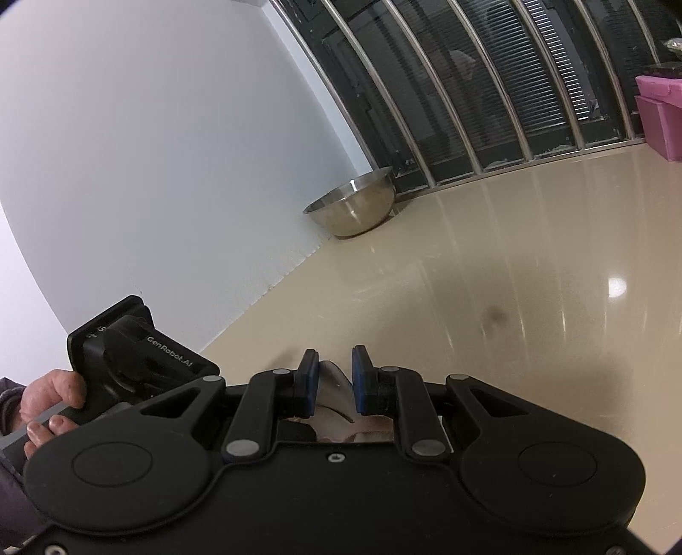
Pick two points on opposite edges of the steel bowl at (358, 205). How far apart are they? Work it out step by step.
Actual span ≈ 18.2 cm
Edges: (319, 224), (394, 188)
Apparent span = √((394 - 319)² + (224 - 188)²) = 83 px
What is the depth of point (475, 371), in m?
0.215
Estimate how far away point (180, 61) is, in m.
0.522
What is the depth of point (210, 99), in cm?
58.0
